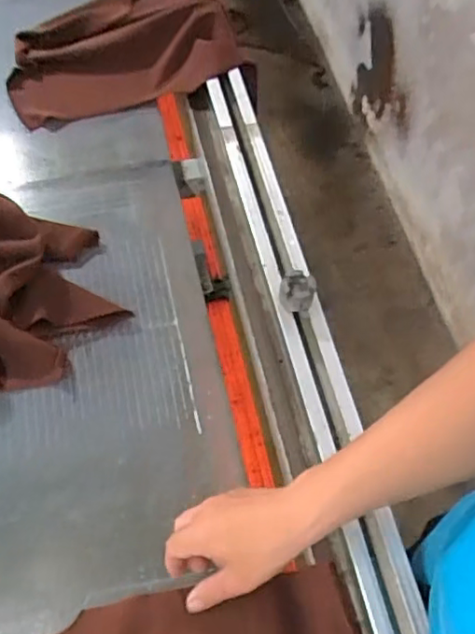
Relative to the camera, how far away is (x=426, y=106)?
184.4 cm

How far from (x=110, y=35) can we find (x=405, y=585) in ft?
2.67

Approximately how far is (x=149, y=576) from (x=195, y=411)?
18.0cm

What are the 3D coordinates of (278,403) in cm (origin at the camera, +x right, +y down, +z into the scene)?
(4.4, 9.6, 66.1)

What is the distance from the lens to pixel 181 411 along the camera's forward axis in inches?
25.82

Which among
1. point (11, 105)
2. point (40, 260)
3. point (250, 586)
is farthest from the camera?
point (11, 105)

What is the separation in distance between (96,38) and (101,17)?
49 millimetres

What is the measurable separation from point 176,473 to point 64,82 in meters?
0.59

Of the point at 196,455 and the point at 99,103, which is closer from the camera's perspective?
the point at 196,455

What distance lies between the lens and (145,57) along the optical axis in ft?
3.14

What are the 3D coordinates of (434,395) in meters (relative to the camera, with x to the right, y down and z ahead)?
(0.141, 0.058, 0.445)

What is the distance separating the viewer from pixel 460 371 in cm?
43.8

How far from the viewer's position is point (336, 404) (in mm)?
662

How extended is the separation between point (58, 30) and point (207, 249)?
42.2cm

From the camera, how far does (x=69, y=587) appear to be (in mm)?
535

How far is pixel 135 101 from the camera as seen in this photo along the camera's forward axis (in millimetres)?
892

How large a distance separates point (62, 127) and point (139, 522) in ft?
1.81

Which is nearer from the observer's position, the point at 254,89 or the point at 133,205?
the point at 133,205

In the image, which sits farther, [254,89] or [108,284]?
[254,89]

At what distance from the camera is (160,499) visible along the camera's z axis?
590 mm

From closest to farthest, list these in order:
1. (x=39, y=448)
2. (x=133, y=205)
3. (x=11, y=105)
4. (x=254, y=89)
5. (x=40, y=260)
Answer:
(x=39, y=448)
(x=40, y=260)
(x=133, y=205)
(x=11, y=105)
(x=254, y=89)

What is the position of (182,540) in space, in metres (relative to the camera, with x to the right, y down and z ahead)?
(-0.046, 0.187, 0.493)

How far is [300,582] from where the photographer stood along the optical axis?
0.56m
